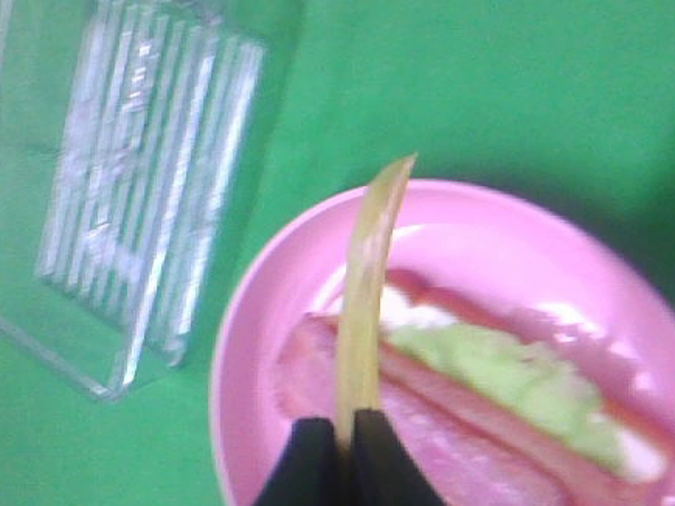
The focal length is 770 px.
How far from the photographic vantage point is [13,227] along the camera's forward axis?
446 mm

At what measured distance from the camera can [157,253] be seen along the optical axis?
38.9cm

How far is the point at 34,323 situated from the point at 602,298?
12.57 inches

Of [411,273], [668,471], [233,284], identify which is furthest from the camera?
[233,284]

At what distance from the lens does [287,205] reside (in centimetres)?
35.2

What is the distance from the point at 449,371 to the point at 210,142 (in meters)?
0.165

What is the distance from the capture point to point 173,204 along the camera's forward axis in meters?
0.384

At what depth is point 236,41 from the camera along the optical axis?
360mm

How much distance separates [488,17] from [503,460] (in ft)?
0.538

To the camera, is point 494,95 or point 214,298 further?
point 214,298

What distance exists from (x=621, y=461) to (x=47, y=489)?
1.104 ft

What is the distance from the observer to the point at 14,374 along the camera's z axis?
463 mm

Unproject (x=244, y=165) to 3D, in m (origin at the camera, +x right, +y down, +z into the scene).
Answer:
(-0.044, -0.041, 0.363)

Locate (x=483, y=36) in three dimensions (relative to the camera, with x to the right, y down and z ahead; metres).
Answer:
(0.056, -0.083, 0.300)

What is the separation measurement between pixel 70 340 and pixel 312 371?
183 mm

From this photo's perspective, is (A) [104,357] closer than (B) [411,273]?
No

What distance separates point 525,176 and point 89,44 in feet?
0.802

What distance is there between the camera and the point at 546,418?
10.46 inches

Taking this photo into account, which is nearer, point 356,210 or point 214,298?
point 356,210

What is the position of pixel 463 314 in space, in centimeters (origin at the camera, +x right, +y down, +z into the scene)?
(4.6, 2.3, 28.6)

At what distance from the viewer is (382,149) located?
32.5cm

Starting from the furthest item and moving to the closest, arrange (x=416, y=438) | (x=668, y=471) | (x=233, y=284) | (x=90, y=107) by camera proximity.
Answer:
1. (x=90, y=107)
2. (x=233, y=284)
3. (x=416, y=438)
4. (x=668, y=471)

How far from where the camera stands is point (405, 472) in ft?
0.315
